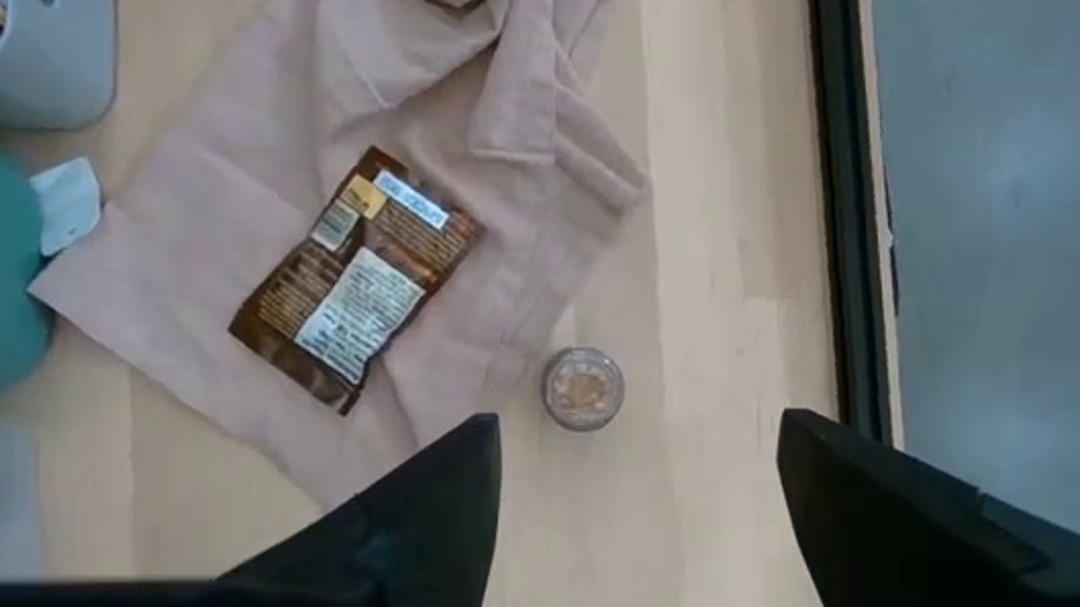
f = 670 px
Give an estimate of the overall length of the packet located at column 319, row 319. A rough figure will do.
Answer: About 123 millimeters
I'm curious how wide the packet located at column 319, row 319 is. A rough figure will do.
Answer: About 69 millimeters
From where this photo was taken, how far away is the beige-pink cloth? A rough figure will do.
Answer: About 342 millimeters
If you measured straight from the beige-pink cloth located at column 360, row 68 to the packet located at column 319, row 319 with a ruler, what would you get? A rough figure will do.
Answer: About 132 millimeters
